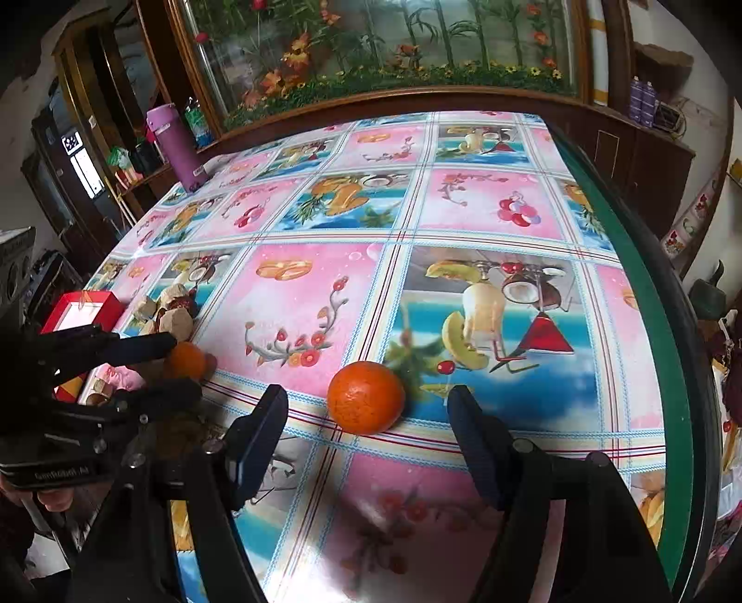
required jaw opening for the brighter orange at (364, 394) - 33 millimetres
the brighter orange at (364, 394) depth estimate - 111 millimetres
